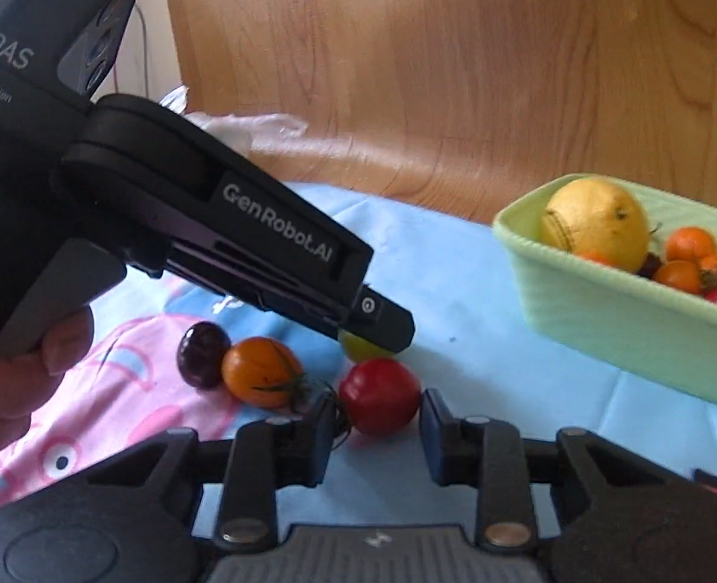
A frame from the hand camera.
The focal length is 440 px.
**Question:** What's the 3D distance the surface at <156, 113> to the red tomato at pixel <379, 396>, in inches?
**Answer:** 4.0 in

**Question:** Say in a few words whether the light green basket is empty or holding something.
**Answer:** Holding several fruits.

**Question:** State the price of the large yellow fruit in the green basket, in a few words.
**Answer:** Can't tell from the photo.

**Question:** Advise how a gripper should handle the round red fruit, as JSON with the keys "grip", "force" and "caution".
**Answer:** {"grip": "close evenly on opposite sides", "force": "gentle", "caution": "avoid squashing it or piercing its skin"}

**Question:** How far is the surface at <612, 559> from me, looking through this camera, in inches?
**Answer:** 1.7 in

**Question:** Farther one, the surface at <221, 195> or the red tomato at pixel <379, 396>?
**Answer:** the red tomato at pixel <379, 396>

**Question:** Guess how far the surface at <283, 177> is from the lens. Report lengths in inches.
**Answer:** 18.4 in

